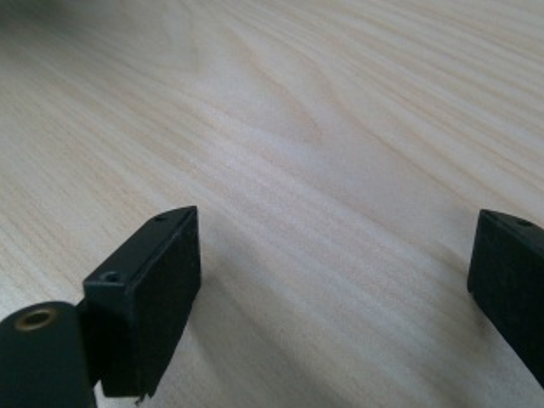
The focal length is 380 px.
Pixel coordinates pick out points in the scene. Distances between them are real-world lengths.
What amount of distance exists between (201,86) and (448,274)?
4.17 inches

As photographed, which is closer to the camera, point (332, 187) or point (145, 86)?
point (332, 187)

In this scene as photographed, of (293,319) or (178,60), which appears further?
(178,60)

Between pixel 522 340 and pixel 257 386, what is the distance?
2.40 inches

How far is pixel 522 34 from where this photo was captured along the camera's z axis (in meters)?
0.145

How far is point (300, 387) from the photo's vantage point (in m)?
0.094

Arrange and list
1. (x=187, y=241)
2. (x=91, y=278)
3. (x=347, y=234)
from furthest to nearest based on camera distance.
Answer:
(x=347, y=234) → (x=187, y=241) → (x=91, y=278)

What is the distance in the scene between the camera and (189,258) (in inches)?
3.32

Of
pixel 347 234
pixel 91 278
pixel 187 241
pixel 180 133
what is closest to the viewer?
pixel 91 278

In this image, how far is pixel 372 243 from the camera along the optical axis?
110 millimetres

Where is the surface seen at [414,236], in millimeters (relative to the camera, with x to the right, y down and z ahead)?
(42, 10, 110)

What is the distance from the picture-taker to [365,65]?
0.142 metres

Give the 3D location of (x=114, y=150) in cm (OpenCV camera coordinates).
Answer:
(-5.3, -1.8, 13.0)

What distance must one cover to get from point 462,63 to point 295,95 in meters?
0.066

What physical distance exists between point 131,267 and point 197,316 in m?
0.043

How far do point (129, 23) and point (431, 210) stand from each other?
0.459ft

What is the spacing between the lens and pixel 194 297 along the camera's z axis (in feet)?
0.343

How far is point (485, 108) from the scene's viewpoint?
0.130m

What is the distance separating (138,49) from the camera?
15.2 centimetres

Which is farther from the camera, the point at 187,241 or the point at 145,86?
the point at 145,86

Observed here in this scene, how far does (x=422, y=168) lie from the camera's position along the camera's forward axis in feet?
0.395

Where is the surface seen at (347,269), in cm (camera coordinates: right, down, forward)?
(2.2, 1.9, 10.7)

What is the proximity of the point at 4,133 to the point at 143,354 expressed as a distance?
11.3cm
